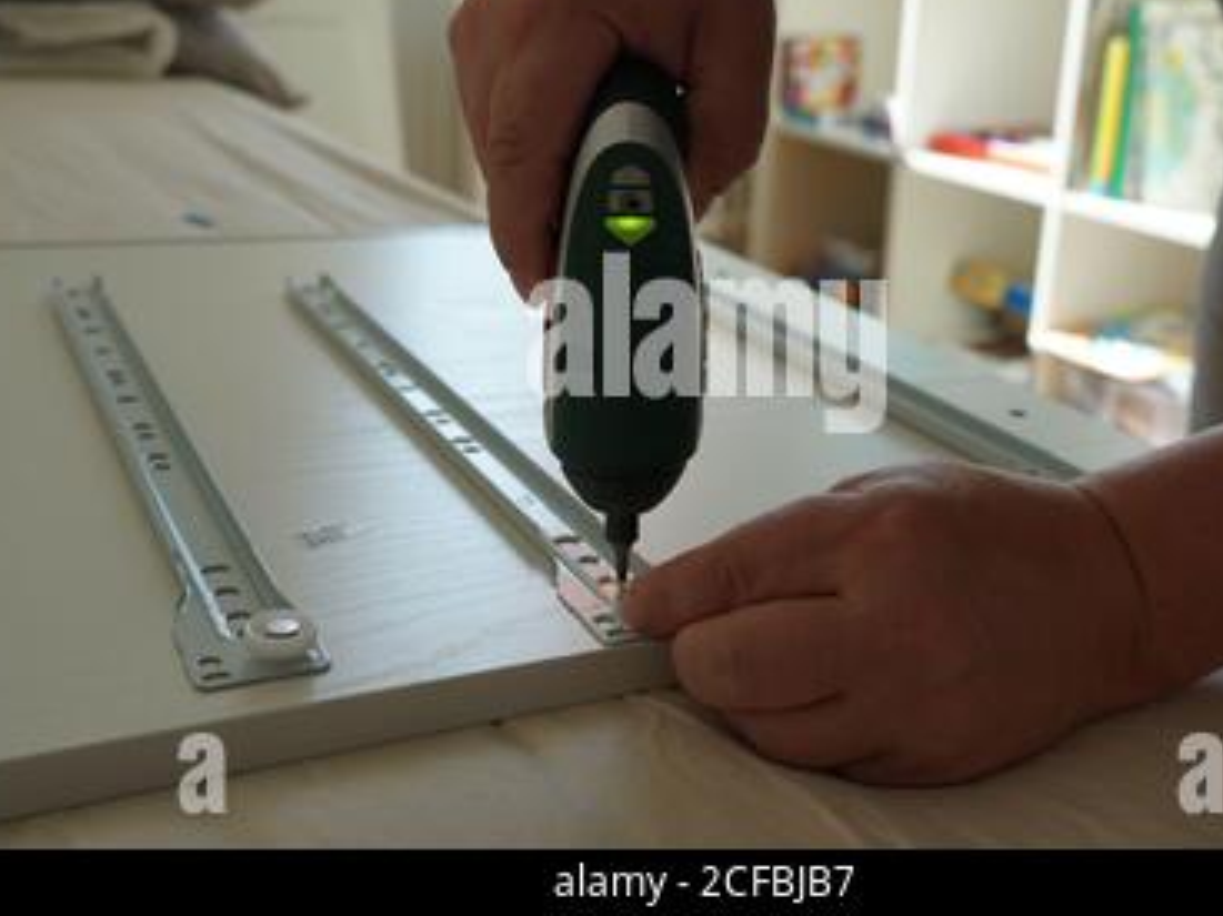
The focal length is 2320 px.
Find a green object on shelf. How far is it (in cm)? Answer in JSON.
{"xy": [1131, 104], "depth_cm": 288.7}
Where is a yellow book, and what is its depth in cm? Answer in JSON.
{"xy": [1111, 111], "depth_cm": 290.9}
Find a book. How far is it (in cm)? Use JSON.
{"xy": [1184, 104], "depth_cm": 284.2}
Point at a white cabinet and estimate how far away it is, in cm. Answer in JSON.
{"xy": [958, 84], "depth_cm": 322.4}
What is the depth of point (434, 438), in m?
1.675
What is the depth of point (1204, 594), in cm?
146.6
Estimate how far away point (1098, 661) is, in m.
1.468
